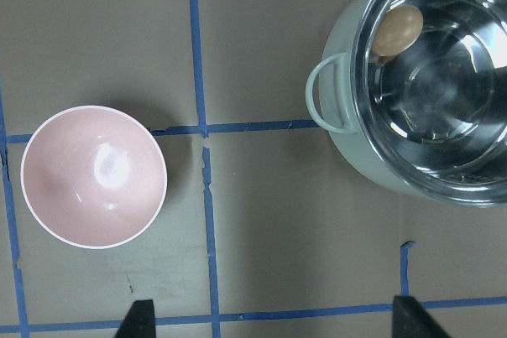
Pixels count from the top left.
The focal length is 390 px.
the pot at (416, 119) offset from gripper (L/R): right by 18.0 centimeters
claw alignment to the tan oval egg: right by 14.6 centimeters / up by 17.5 centimeters
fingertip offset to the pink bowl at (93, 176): left by 18.8 centimeters / up by 1.5 centimeters / forward by 30.0 centimeters
